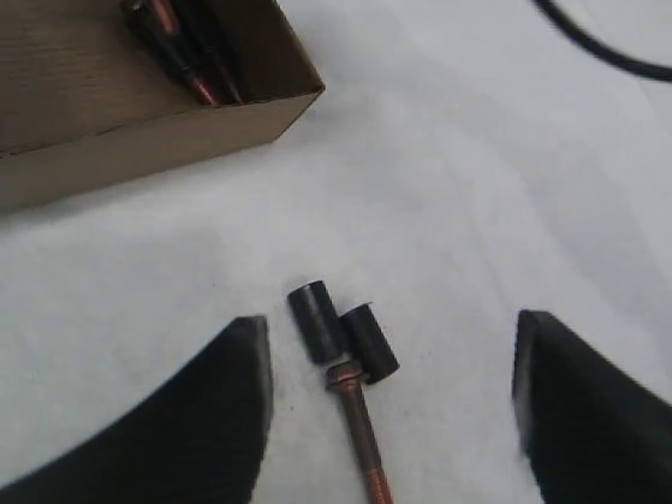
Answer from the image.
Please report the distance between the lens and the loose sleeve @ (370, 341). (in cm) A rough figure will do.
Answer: 28cm
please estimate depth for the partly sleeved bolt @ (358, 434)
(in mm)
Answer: 266mm
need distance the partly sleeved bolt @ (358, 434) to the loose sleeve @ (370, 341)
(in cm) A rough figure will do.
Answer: 4cm
